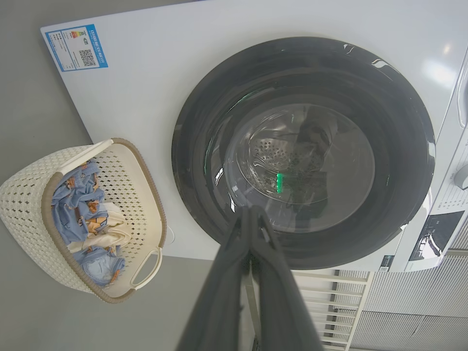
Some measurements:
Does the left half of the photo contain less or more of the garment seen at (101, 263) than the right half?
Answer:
more
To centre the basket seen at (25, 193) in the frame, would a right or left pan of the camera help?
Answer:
left
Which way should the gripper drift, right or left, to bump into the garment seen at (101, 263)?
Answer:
left
